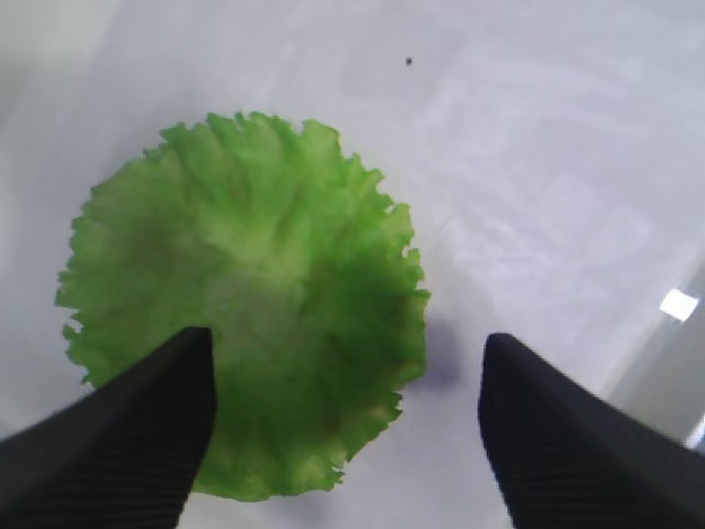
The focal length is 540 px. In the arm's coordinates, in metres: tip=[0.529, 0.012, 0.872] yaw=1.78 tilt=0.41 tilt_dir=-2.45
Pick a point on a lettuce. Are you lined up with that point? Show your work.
Lettuce: pixel (242, 298)
Spot straight below the gripper: (378, 330)
Error right in the image ≈ -0.042 m
Error up in the image ≈ 0.009 m
Image right, in the arm's axes = (cos(yaw), sin(yaw)) = (cos(1.78), sin(1.78)) = (-0.208, 0.978)
Image up, in the arm's axes = (-sin(yaw), cos(yaw)) = (-0.978, -0.208)
Move = error right * image right + error up * image up = -0.042 * (-0.208, 0.978) + 0.009 * (-0.978, -0.208) = (0.000, -0.043) m
Goal = tip + move = (0.529, 0.012) + (0.000, -0.043) = (0.529, -0.031) m
Distance to move = sqrt(0.000^2 + (-0.043)^2) = 0.043 m
Lined up (within 0.02 m)? 0.043 >= 0.02, so no
